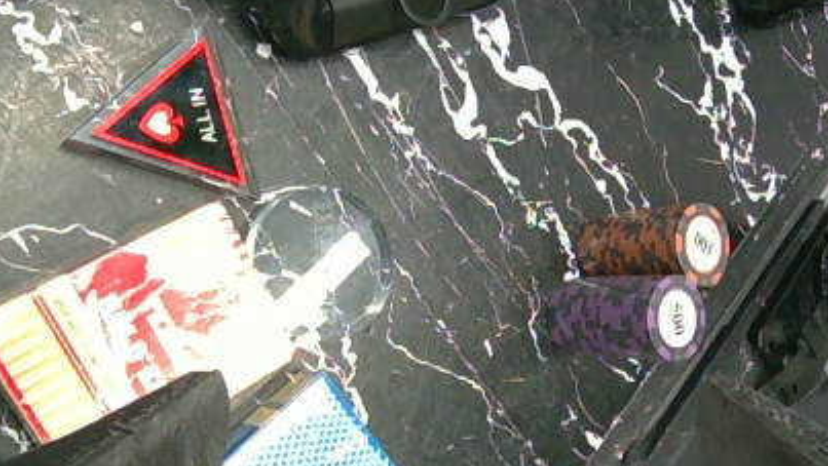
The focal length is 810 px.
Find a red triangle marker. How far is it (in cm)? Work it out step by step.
Position in the image: (169, 124)
Endpoints: (159, 169), (195, 36)
Span in the image = √((195 - 159)² + (169 - 36)²) = 138 px
Physical span ≈ 5.2 cm
Depth = focal length × physical span / span in the image = 810 × 5.2 / 138 = 30.5 cm
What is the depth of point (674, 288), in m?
0.366
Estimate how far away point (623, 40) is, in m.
0.447
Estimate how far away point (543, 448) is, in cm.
40.6
